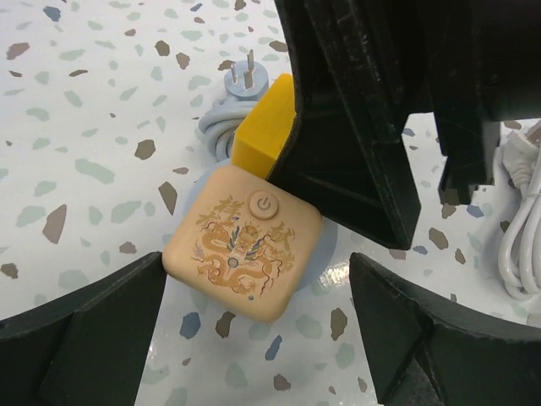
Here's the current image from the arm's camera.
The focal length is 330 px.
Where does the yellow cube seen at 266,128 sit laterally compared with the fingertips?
0.4 centimeters right.

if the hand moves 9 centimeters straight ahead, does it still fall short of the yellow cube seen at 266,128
No.

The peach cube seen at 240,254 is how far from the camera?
13.8 centimeters.

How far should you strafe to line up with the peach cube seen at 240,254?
0.7 centimeters left.

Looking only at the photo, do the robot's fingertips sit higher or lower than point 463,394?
Higher.

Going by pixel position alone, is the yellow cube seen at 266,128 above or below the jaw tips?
Above.

